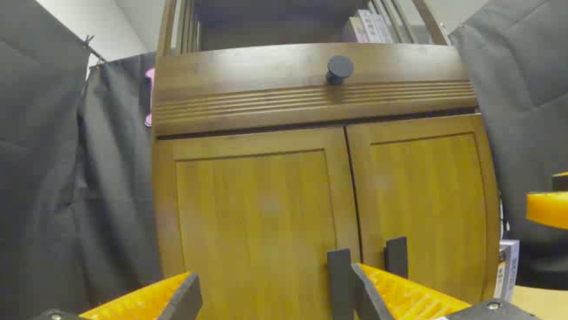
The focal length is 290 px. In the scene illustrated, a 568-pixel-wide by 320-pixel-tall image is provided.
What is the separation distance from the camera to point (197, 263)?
0.876 ft

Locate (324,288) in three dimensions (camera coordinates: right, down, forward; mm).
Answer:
(46, 161, 279)

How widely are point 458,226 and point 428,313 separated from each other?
0.268 metres

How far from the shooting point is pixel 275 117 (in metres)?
0.285

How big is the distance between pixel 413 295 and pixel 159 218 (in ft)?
0.818

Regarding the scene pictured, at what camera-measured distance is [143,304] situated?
97mm

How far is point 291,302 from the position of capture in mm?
276

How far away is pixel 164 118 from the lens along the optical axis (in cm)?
27.4

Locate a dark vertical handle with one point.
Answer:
(340, 288)

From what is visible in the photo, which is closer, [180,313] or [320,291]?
[180,313]

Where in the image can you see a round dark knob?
(340,69)

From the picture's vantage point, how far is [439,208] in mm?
295

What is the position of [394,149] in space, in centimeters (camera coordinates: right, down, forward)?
(12.2, -1.1, 29.3)

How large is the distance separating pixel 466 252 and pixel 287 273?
237mm

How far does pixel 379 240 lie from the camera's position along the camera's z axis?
28.6 cm

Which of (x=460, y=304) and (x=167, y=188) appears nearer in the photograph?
(x=460, y=304)

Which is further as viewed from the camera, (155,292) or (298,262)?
(298,262)

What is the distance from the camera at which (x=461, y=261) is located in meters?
0.293

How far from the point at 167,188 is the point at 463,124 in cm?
36.2
